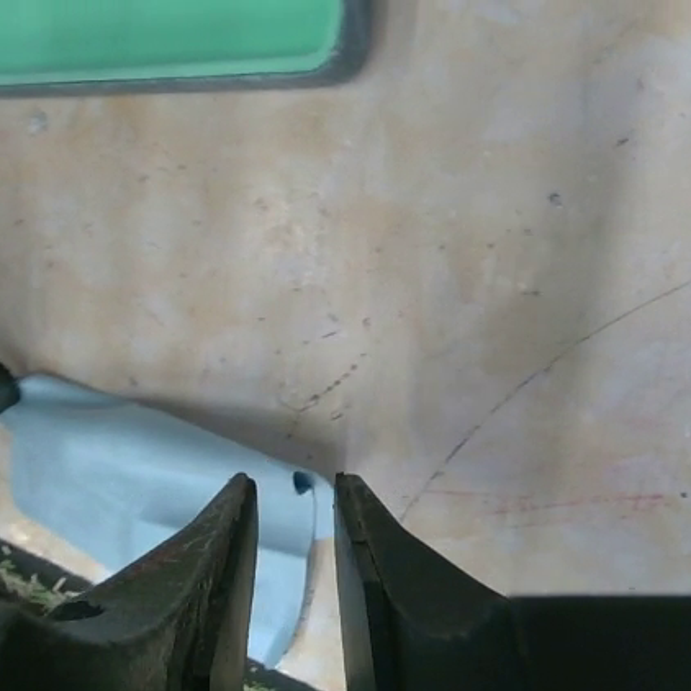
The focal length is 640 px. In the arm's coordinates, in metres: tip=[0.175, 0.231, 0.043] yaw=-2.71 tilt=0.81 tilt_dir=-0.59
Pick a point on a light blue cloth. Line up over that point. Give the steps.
Light blue cloth: pixel (112, 470)
Going straight down, the gripper lands at: (359, 448)
Error right in the picture ≈ -0.088 m
Error up in the picture ≈ -0.018 m
Picture right, in the arm's axes = (cos(yaw), sin(yaw)) = (cos(-2.71), sin(-2.71)) = (-0.908, -0.418)
Picture up, in the arm's axes = (-sin(yaw), cos(yaw)) = (0.418, -0.908)
Move = error right * picture right + error up * picture up = -0.088 * (-0.908, -0.418) + (-0.018) * (0.418, -0.908) = (0.072, 0.053) m
Target = tip + move = (0.175, 0.231) + (0.072, 0.053) = (0.247, 0.284) m
Distance to move = sqrt(0.072^2 + 0.053^2) = 0.089 m
Lined up before the move (within 0.02 m)? 0.089 >= 0.02, so no
